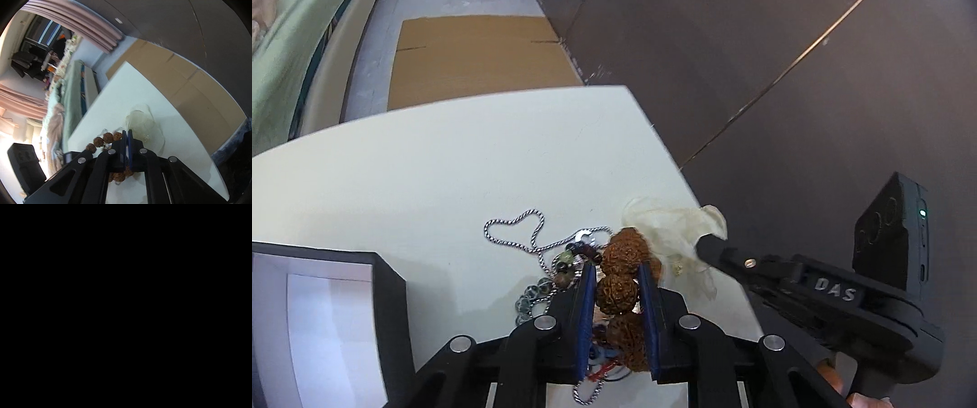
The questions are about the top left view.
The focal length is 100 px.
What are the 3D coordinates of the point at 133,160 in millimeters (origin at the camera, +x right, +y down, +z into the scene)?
(7, 43, 71)

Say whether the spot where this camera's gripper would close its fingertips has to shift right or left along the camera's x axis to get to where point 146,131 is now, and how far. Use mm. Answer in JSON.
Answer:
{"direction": "right", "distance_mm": 30}

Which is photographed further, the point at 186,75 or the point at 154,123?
the point at 186,75

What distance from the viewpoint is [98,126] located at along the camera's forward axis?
0.250m

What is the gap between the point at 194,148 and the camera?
9.1 centimetres

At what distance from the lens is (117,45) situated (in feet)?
4.638

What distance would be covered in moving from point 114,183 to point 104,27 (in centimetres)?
166.9

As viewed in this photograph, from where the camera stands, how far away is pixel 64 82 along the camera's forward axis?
0.917m

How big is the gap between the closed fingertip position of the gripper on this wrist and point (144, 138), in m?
0.028

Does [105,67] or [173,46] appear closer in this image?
[173,46]

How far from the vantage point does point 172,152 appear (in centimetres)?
11.0

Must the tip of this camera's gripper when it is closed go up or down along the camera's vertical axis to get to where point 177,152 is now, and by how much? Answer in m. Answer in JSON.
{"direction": "down", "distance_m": 0.023}

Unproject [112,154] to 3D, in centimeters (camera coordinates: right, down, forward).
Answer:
(-1.1, 4.0, 7.4)

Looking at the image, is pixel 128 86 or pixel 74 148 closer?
pixel 128 86

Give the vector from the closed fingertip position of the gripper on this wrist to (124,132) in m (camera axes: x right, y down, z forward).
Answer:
(-0.003, -0.005, -0.008)

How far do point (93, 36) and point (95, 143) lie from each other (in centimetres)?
150.3

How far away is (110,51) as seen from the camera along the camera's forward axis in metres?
1.485

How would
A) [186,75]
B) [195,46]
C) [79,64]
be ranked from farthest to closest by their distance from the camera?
[79,64] → [186,75] → [195,46]

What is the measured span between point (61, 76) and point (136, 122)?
1.856 meters

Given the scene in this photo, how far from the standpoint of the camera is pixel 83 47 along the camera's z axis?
126.0 cm

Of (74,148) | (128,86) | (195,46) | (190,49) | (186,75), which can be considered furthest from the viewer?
(186,75)

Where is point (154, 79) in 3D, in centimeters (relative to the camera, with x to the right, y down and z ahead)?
(22.7, -22.1, 71.6)

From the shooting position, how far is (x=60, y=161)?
0.382 metres

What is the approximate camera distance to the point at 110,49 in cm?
134.6

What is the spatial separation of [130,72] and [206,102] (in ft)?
1.619

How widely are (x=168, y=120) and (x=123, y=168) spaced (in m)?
0.094

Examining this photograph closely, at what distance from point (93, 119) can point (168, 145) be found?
221 millimetres
